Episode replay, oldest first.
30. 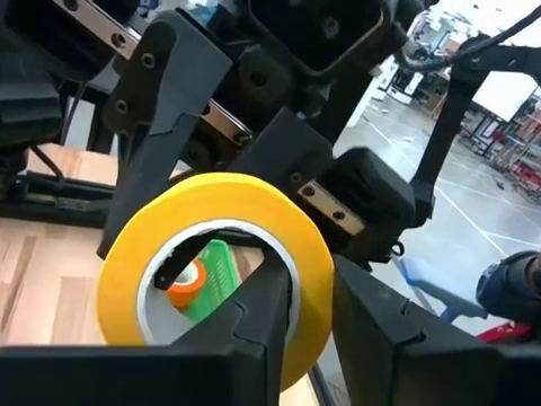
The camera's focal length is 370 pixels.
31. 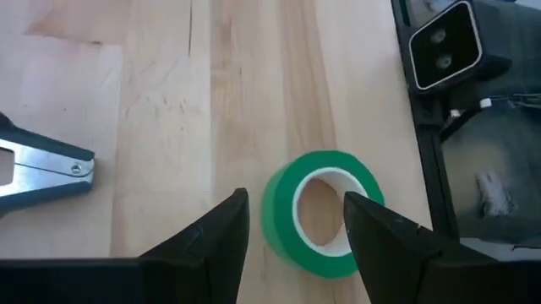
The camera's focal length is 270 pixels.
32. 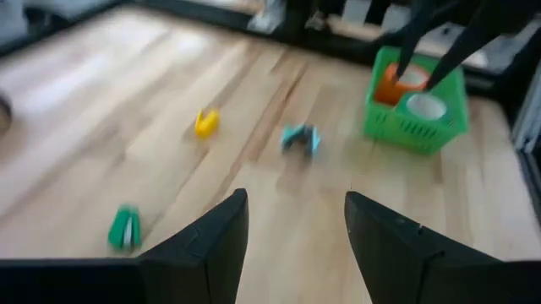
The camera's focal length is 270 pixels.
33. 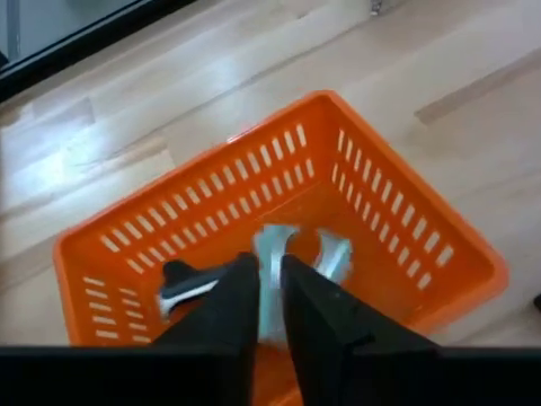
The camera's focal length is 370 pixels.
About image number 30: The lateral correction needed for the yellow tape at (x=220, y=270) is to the left.
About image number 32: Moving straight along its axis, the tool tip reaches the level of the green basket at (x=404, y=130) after 23 cm.
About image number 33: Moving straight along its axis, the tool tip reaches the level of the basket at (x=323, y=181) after 13 cm.
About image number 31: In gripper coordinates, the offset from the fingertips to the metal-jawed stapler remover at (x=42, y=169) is 13 cm to the left, 0 cm up and 3 cm forward.
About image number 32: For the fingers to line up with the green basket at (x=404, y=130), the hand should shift 15 cm to the right.
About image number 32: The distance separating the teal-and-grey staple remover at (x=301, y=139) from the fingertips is 23 cm.
